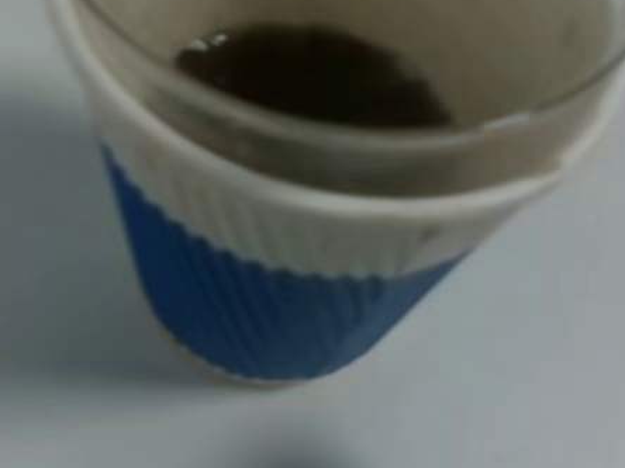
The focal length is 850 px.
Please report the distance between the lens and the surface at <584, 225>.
7 in
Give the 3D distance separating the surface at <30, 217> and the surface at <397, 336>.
3 in
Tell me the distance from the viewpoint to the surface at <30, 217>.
6 in
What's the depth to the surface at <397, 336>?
6 in
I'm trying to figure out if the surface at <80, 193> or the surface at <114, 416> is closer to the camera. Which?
The surface at <114, 416>
